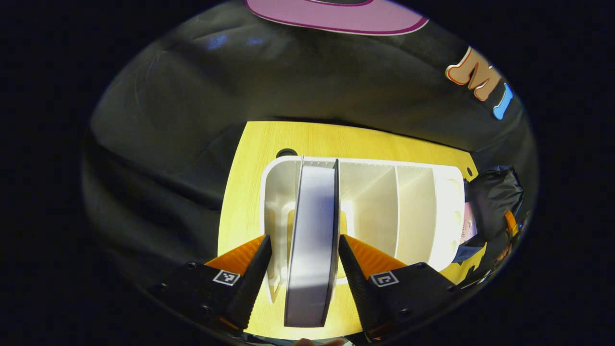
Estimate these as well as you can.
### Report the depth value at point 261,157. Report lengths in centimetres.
About 34.1 centimetres

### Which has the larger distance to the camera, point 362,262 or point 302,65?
Point 302,65

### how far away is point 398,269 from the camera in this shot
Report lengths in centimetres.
About 6.1 centimetres

